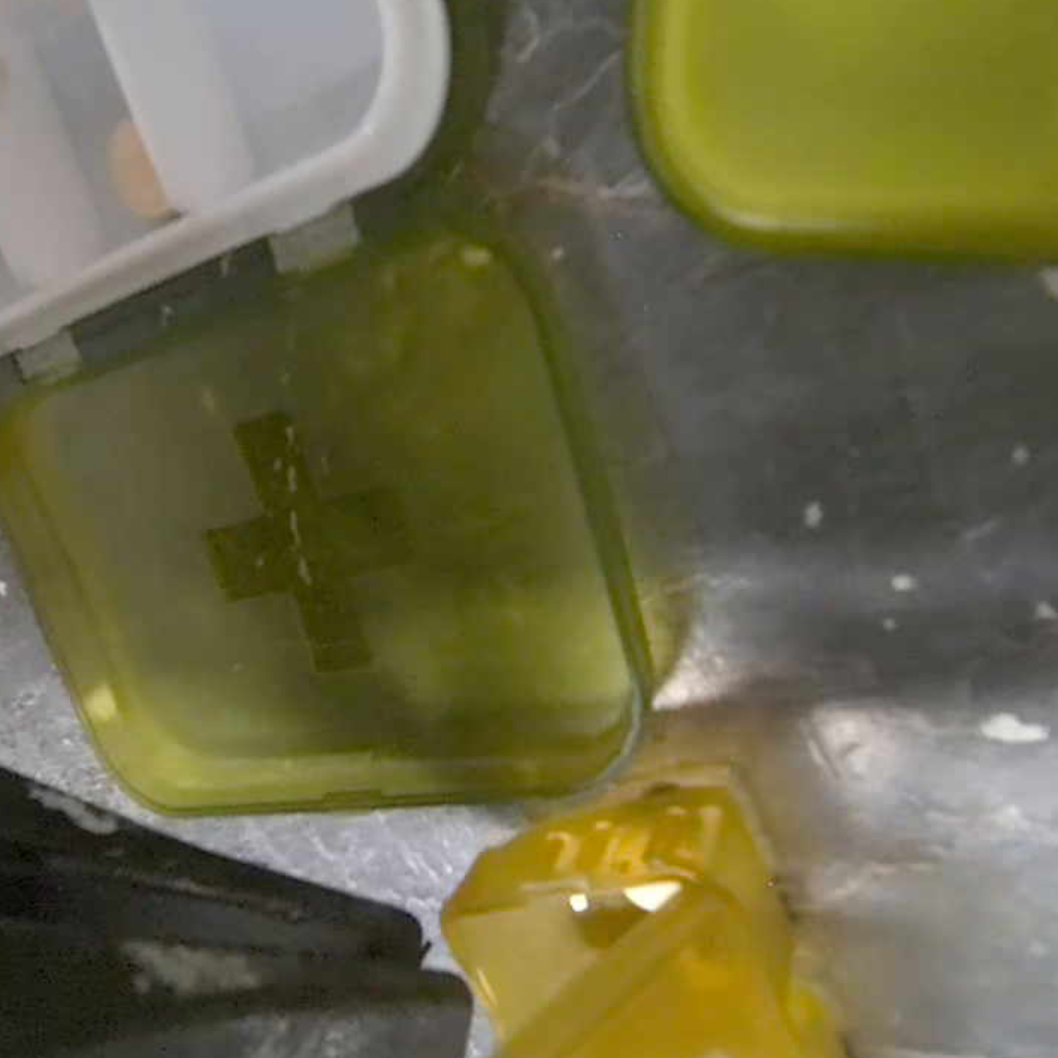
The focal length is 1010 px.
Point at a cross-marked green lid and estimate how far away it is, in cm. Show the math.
Location: (304, 504)
Opposite edges: (230, 293), (408, 802)
Apparent size = sqrt((408 - 230)**2 + (802 - 293)**2) = 539 px
Physical size ~ 7.3 cm
Depth = focal length * physical size / apparent size = 1010 * 7.3 / 539 = 13.7 cm
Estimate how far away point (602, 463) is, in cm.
12.6
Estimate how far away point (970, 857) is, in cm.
12.4
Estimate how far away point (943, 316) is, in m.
0.10
